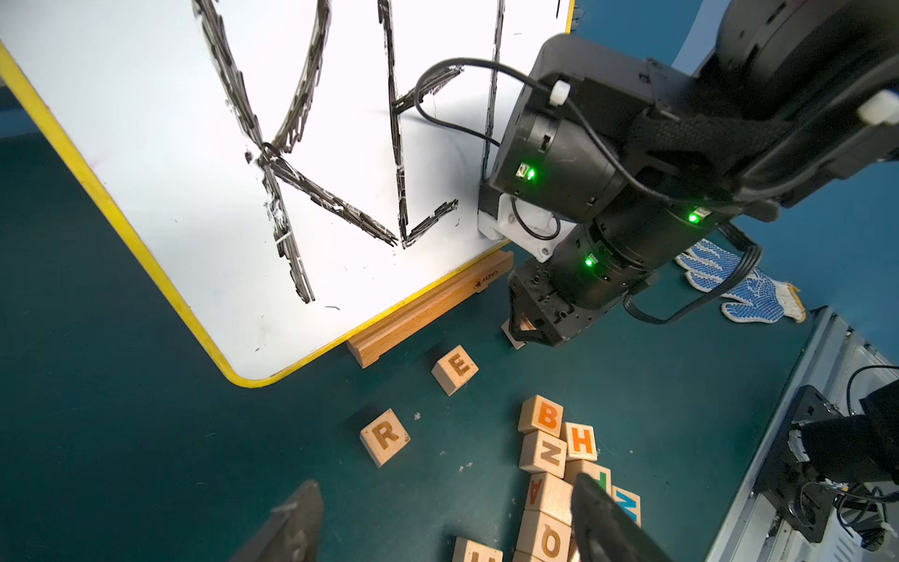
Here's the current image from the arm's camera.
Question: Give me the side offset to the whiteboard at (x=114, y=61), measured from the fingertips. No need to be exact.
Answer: 13 cm to the left

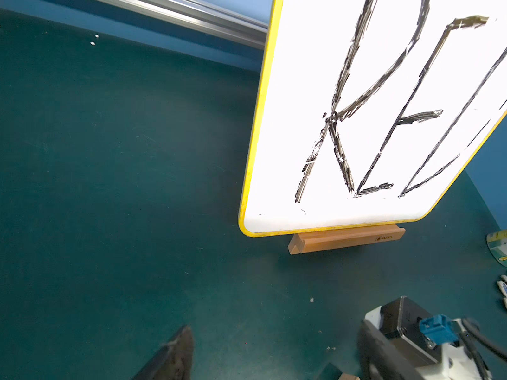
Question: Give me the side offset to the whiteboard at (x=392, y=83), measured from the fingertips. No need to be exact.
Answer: 11 cm to the right

